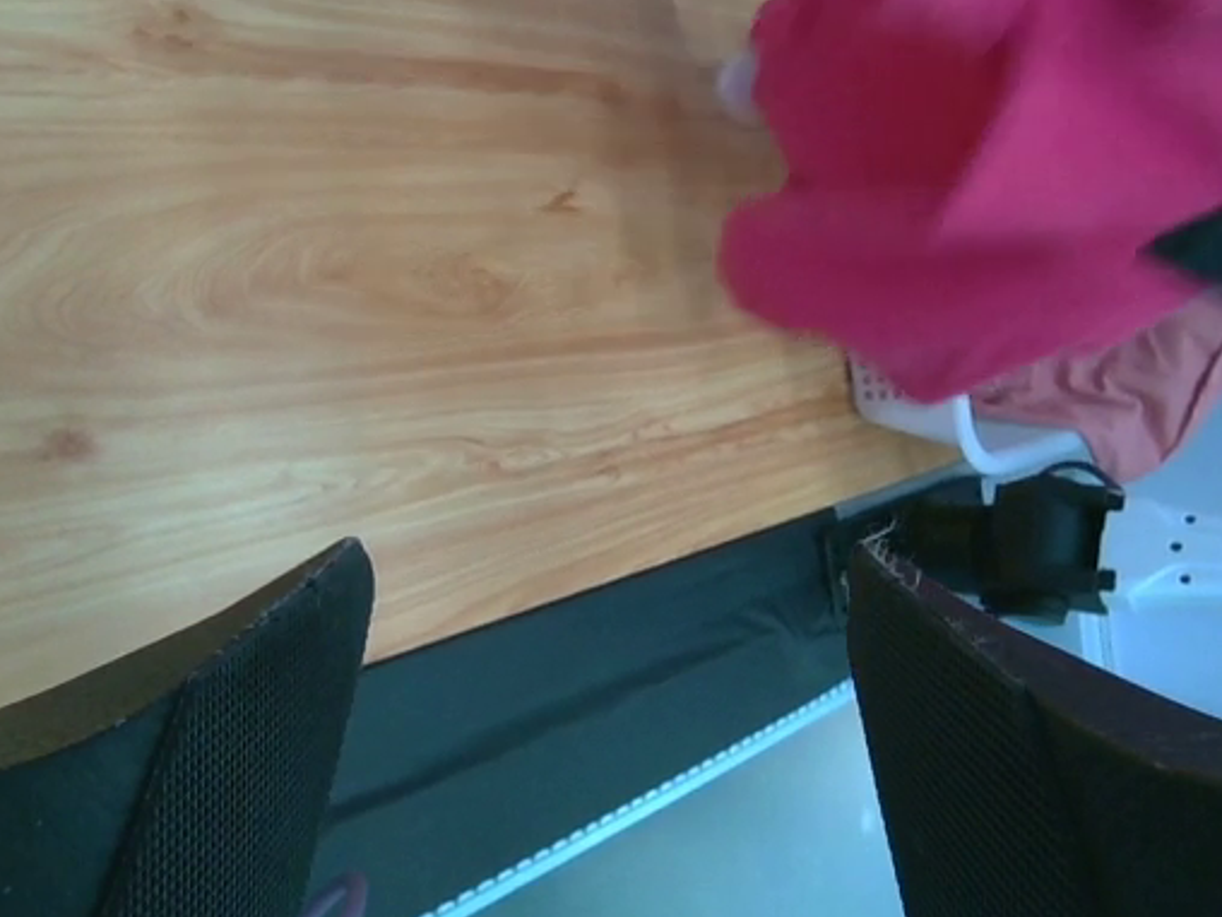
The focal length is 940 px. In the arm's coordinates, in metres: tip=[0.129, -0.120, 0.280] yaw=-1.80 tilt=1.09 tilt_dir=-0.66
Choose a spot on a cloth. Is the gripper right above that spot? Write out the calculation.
Cloth: pixel (1151, 123)
Spot straight below the gripper: (163, 519)
Gap right in the picture ≈ 0.219 m
Gap up in the picture ≈ 0.130 m
Picture right, in the arm's axes = (cos(yaw), sin(yaw)) = (cos(-1.80), sin(-1.80)) = (-0.227, -0.974)
Picture up, in the arm's axes = (-sin(yaw), cos(yaw)) = (0.974, -0.227)
Move = gap right · picture right + gap up · picture up = 0.219 · (-0.227, -0.974) + 0.130 · (0.974, -0.227) = (0.077, -0.243) m
New position = tip + move = (0.129, -0.120) + (0.077, -0.243) = (0.206, -0.363) m
Distance to move = √(0.077² + (-0.243)²) = 0.255 m
Lined up (within 0.02 m)? 0.255 ≥ 0.02, so no
